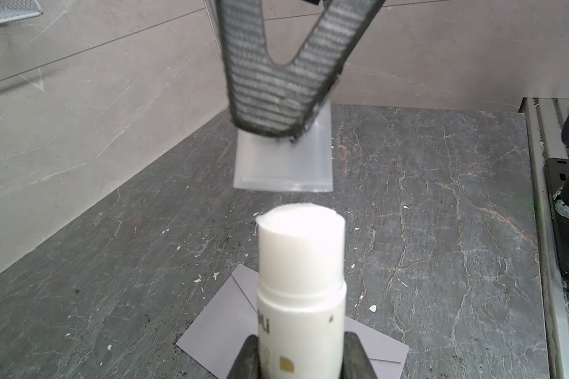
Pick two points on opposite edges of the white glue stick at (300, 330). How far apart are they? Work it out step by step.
Physical size ≈ 2.3 cm
Opposite edges: (257, 331), (344, 330)
Apparent size = √((344 − 257)² + (331 − 330)²) = 87 px
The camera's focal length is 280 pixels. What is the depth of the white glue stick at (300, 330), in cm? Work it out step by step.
Distance = focal length × physical size ÷ apparent size = 280 × 2.3 ÷ 87 = 7.4 cm
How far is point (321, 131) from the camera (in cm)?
6.9
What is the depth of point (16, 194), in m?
0.47
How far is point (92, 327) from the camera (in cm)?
34.3
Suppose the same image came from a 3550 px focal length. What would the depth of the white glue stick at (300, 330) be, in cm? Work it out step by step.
Distance = focal length × physical size ÷ apparent size = 3550 × 2.3 ÷ 87 = 93.9 cm
